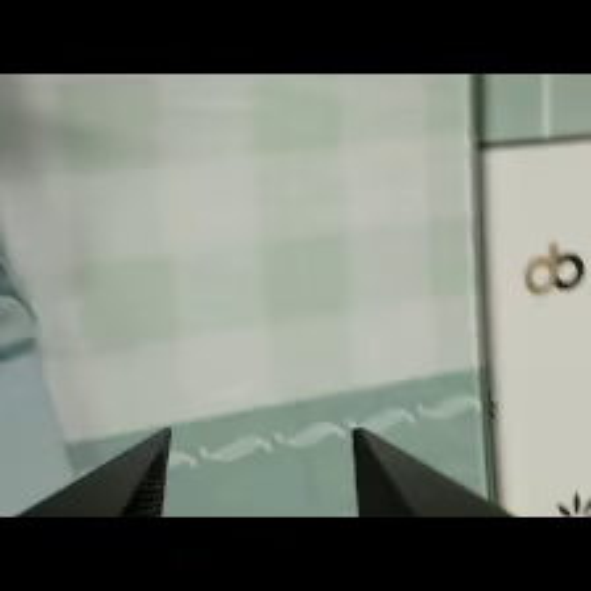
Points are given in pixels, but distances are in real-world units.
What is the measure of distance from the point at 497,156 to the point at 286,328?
0.459 ft

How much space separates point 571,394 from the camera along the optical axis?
331mm

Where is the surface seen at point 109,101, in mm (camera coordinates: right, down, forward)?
(-63, -98, 262)

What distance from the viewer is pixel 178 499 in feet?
0.953

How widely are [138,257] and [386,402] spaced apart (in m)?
0.144

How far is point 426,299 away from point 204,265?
0.379ft

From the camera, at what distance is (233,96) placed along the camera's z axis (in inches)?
10.76

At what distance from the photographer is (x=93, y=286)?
10.43 inches

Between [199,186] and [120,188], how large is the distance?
0.035m

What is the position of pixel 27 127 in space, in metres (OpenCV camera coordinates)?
(-0.096, -0.084, 0.254)

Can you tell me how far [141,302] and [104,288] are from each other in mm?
17

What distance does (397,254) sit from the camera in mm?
300

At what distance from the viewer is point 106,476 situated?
0.152m

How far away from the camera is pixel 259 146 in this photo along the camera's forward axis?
0.912ft

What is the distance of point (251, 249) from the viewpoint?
280mm

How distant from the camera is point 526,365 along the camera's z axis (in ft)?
1.061

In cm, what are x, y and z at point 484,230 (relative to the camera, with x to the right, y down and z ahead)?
(11.6, -5.0, 31.0)

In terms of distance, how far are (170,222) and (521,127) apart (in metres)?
0.185
